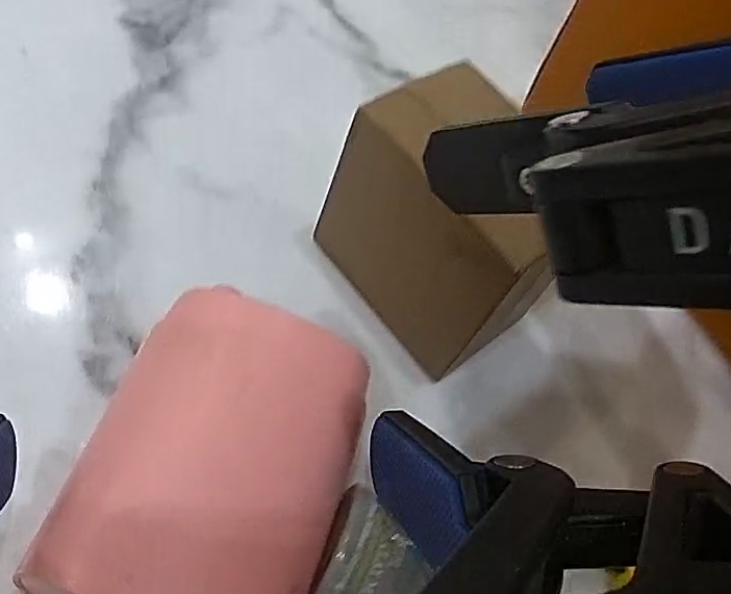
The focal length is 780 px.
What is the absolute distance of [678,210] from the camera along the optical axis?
97 mm

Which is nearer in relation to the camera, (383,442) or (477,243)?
(383,442)

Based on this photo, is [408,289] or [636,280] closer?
[636,280]

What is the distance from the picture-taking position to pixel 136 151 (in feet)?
0.77

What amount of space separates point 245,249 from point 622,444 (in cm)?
13.0

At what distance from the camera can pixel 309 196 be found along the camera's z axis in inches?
9.56

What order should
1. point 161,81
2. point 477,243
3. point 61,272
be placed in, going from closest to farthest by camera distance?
point 477,243 → point 61,272 → point 161,81

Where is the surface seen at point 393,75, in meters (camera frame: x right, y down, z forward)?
(0.012, -0.082, 0.285)

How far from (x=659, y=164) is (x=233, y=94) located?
0.19 m

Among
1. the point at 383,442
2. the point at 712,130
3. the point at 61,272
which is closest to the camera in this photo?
the point at 712,130

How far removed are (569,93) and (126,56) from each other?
0.16m

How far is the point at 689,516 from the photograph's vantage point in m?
0.09

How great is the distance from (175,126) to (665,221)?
0.601 ft

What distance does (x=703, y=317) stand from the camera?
0.850 ft

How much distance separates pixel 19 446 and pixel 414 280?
0.358ft

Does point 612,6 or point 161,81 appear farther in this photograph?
point 161,81

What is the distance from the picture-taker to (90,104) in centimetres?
23.9

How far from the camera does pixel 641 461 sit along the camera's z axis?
226 millimetres

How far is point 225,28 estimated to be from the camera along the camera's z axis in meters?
0.28

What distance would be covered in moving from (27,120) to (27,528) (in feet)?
0.44

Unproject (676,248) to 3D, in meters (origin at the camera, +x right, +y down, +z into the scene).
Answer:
(0.042, -0.006, 0.099)

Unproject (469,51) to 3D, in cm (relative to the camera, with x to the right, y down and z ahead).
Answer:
(4.5, -9.8, 30.6)

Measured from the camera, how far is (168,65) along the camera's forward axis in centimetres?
25.8
